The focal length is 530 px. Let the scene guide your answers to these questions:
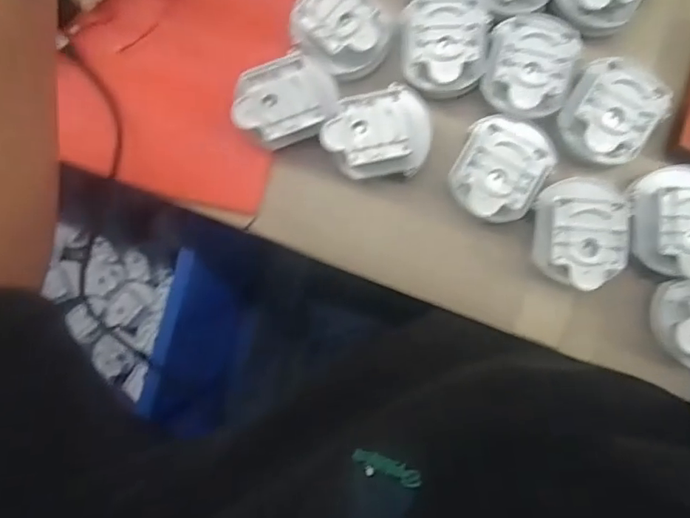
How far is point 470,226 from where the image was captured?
376 millimetres

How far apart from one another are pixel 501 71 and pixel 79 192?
0.715 m

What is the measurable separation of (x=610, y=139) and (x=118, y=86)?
35.0cm

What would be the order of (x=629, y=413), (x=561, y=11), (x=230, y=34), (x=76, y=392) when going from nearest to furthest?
(x=76, y=392) < (x=629, y=413) < (x=561, y=11) < (x=230, y=34)

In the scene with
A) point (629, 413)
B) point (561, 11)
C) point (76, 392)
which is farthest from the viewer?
point (561, 11)

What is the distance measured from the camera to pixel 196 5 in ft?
1.311

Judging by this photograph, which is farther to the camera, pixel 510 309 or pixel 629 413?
pixel 510 309

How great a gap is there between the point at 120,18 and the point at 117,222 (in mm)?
498

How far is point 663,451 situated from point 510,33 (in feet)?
0.833

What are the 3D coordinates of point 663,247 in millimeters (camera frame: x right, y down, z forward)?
(196, -7, 314)

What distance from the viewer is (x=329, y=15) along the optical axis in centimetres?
34.0

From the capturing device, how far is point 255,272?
78.1cm

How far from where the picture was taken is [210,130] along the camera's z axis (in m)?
0.403

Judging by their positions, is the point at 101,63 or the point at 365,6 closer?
the point at 365,6

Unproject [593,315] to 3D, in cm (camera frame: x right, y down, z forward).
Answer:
(17.5, 3.9, 36.7)

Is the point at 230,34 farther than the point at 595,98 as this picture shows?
Yes

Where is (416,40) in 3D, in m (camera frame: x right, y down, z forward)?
(0.047, -0.143, 0.332)

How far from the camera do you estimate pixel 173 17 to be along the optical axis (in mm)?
404

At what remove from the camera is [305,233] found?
1.296 ft

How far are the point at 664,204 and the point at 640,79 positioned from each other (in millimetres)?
79

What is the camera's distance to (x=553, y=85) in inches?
12.68

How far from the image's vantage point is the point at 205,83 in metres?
0.403

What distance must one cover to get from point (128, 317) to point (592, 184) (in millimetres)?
737
